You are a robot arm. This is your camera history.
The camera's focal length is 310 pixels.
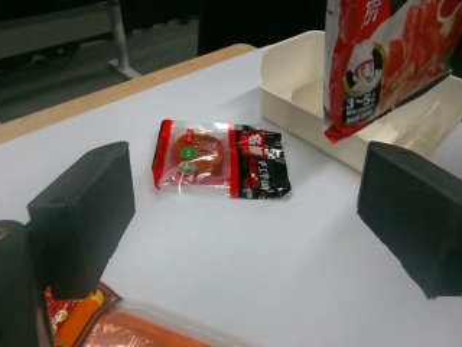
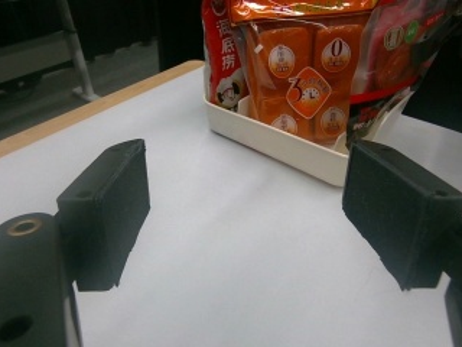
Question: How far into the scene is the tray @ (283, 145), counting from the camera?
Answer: About 36.9 centimeters.

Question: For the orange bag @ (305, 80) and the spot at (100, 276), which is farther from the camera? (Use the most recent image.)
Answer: The orange bag @ (305, 80).

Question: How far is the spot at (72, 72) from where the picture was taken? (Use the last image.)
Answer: About 213.9 centimeters.

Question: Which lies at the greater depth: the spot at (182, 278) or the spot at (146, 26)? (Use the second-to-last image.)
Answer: The spot at (146, 26).

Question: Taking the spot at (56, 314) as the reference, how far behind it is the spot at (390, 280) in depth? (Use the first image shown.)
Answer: About 5.2 centimeters.

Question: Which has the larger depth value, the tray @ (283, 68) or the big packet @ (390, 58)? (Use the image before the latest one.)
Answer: The tray.

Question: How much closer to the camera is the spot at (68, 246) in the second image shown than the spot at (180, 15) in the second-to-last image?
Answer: 242.1 centimeters.

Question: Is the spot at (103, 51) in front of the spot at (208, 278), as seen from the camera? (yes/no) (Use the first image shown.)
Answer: No.

